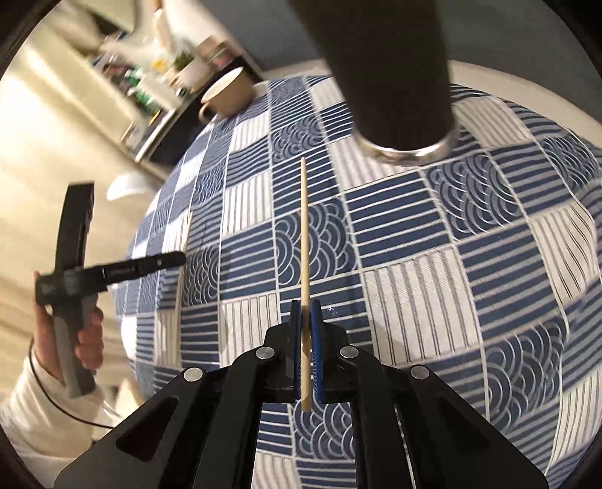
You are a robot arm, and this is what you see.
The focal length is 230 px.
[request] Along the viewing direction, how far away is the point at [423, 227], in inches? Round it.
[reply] 6in
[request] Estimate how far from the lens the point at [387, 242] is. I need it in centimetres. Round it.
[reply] 17cm
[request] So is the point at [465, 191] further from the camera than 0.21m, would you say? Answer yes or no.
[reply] no
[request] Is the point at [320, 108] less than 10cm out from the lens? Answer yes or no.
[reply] no
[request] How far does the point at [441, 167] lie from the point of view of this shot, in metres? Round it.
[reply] 0.17m
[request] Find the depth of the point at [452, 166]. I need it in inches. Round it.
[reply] 6in
